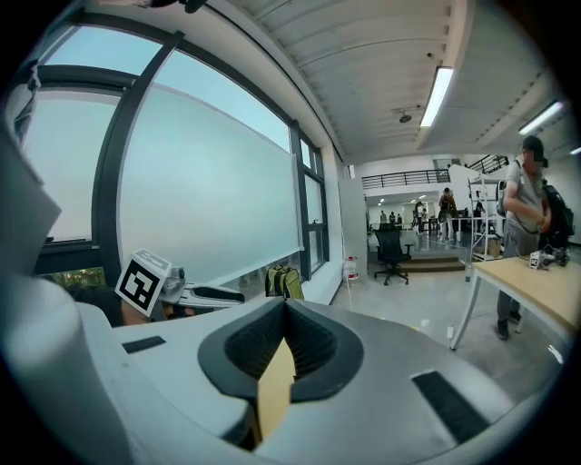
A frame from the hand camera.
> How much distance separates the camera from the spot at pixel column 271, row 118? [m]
1.38 meters or so.
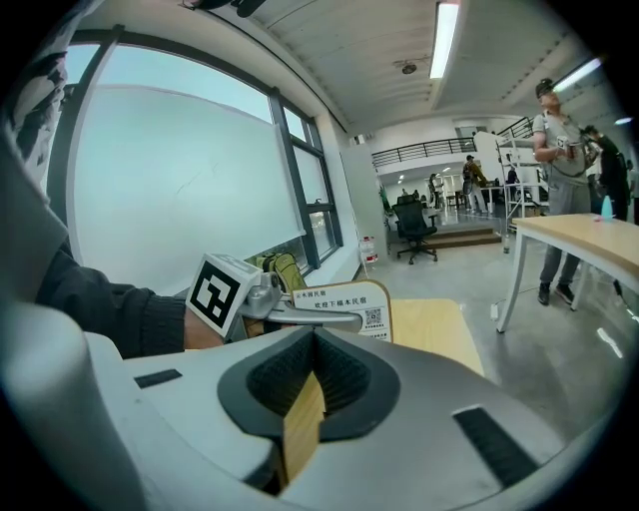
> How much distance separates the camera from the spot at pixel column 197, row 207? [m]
0.70 meters or so.
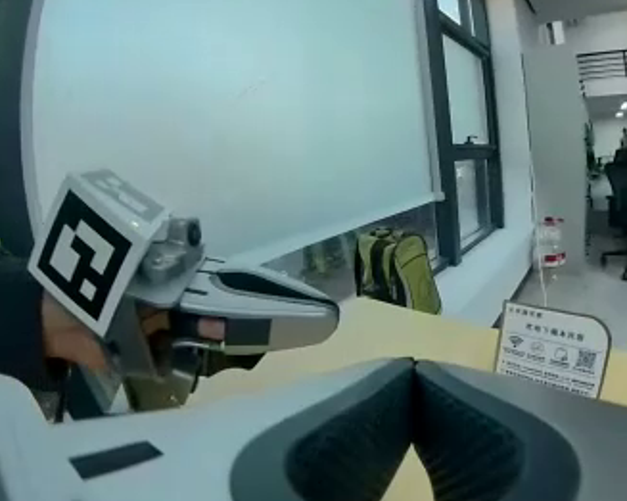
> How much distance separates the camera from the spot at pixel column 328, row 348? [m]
0.49 meters or so.
